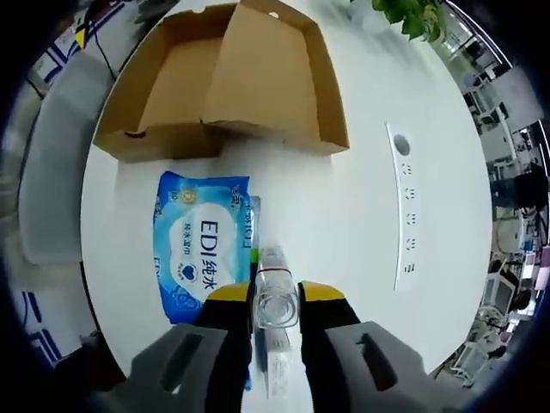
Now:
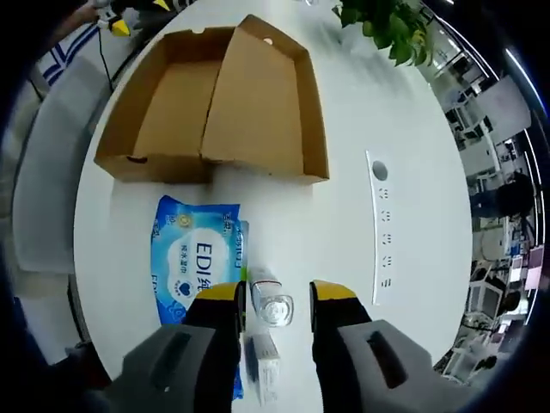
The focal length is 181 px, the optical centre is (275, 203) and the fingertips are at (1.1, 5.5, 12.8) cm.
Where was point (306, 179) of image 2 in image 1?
[323, 148]
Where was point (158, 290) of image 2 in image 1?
[161, 274]
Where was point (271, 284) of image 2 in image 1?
[278, 272]
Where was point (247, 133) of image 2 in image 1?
[254, 98]
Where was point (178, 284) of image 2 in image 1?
[181, 267]
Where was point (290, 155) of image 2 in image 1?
[303, 119]
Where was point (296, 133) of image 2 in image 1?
[311, 101]
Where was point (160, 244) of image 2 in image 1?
[162, 224]
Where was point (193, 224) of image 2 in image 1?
[198, 199]
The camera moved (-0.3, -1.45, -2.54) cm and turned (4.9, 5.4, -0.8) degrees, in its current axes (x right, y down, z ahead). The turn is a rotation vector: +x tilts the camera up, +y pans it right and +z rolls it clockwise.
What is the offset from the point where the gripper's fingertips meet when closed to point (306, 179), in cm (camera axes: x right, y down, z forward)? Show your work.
In image 1: (323, 148)
Lens distortion: too large to triangulate
Depth ≈ 23.5 cm
Right of the camera = (x − centre x) × depth / focal length = (306 − 275) × 23.5 / 181 = 4.0 cm
Down from the camera = (y − centre y) × depth / focal length = (179 − 203) × 23.5 / 181 = -3.1 cm
Offset = (right, down, depth) − fingertips = (4.0, -3.1, 23.5) − (1.1, 5.5, 12.8) = (2.9, -8.6, 10.7) cm
Between the fingers? no
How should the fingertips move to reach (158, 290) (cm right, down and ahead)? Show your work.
In image 1: (161, 274)
Lens distortion: too large to triangulate
Depth ≈ 17.1 cm
Right of the camera ≈ -14.5 cm
Down from the camera ≈ 10.8 cm
Offset = (right, down, depth) − fingertips = (-14.5, 10.8, 17.1) − (1.1, 5.5, 12.8) = (-15.6, 5.3, 4.3) cm
Between the fingers? no
